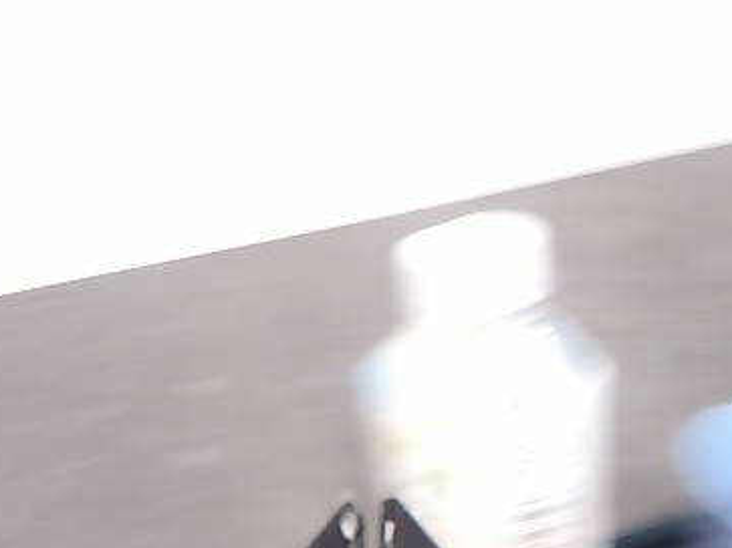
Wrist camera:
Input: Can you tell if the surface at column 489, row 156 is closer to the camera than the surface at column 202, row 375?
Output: no
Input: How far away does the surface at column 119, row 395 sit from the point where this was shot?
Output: 57.2 cm
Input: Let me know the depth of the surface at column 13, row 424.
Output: 55.3 cm
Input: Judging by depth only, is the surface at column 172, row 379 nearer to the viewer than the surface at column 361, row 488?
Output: no
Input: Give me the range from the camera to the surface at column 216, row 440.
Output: 52.4 cm
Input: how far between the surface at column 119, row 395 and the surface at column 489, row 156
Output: 37.9 cm
